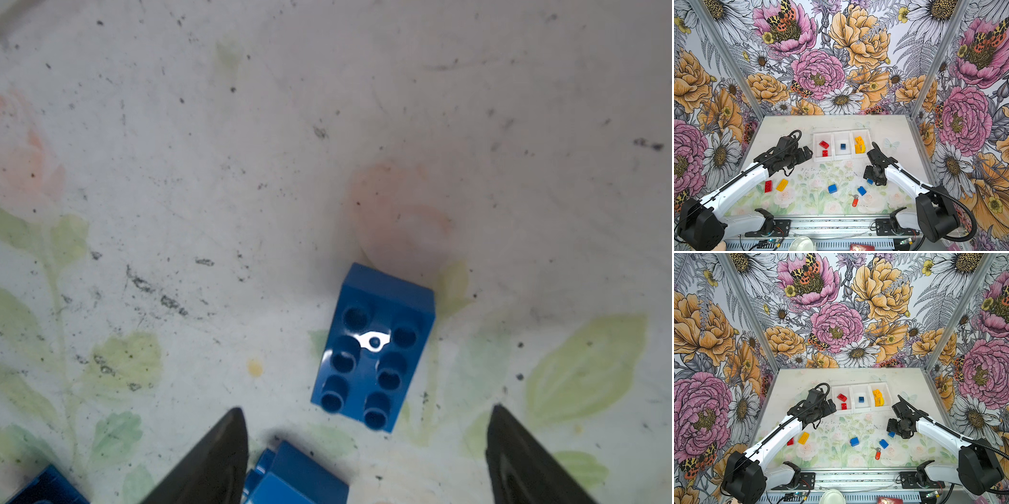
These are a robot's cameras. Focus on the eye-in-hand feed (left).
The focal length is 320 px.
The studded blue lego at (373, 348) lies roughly 0.020 metres from the fingertips.
